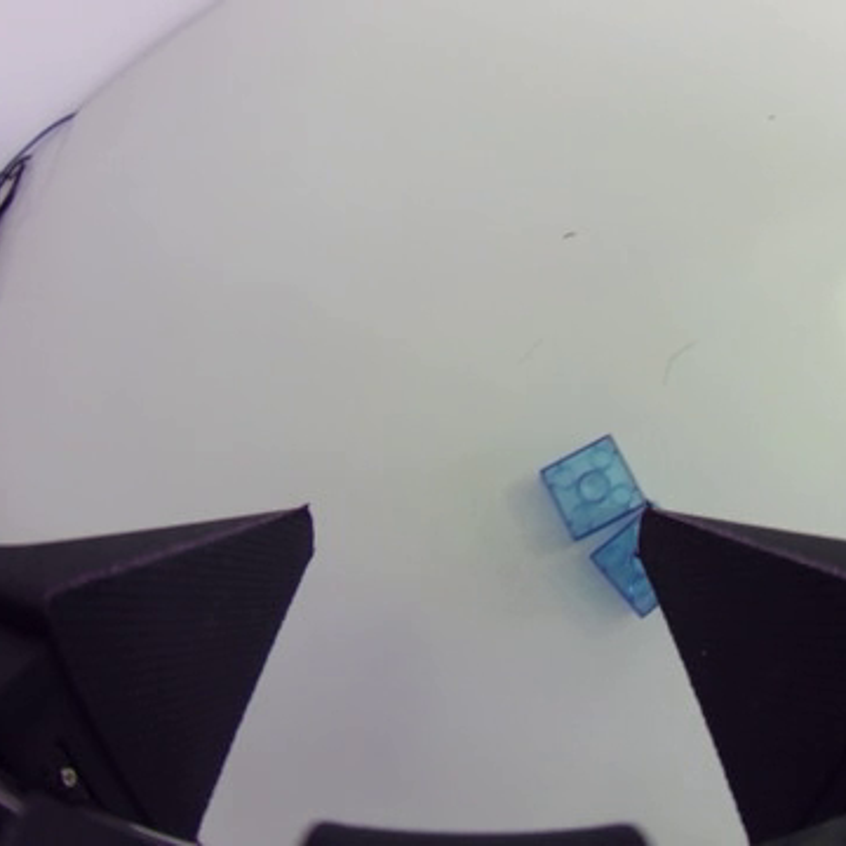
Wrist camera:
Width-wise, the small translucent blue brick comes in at 3 cm.
